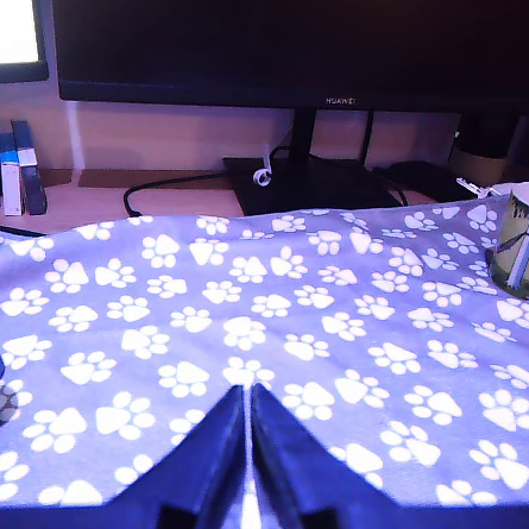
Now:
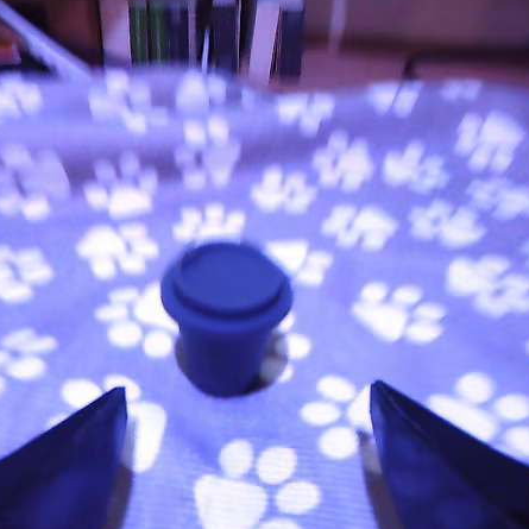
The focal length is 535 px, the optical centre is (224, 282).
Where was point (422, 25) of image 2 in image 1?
[140, 160]
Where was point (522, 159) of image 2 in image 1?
[181, 259]
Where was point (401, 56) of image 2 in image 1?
[126, 184]
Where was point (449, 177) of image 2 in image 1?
[136, 278]
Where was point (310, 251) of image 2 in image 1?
[39, 339]
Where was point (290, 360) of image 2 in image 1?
[19, 407]
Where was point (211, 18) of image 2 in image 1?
out of view
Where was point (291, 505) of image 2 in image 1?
[12, 477]
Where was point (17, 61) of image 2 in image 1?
out of view
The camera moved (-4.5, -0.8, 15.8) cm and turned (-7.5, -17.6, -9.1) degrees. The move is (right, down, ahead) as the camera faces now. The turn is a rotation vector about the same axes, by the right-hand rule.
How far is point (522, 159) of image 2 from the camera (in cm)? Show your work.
In image 1: (181, 259)
Lens distortion: small
With the camera's turn undone = (181, 259) rotated by (7.5, 17.6, 9.1) degrees = (358, 193)
Parallax in x = 358 - 522 = -164 px
Pixels from centre = 358 - 224 = 134 px
Depth = (focal length · move right - pixels from centre · move ahead) / parallax = (535 · (-4.5) - 134 · 15.8) / (-164) = (-2407.5 - 2117.2) / (-164) = -4524.7 / (-164) = 27.6 cm
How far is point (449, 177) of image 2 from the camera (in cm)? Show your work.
In image 1: (136, 278)
Lens distortion: small
With the camera's turn undone = (136, 278) rotated by (7.5, 17.6, 9.1) degrees = (309, 206)
Parallax in x = 309 - 449 = -140 px
Pixels from centre = 309 - 224 = 85 px
Depth = (focal length · move right - pixels from centre · move ahead) / parallax = (535 · (-4.5) - 85 · 15.8) / (-140) = (-2407.5 - 1343) / (-140) = -3750.5 / (-140) = 26.8 cm
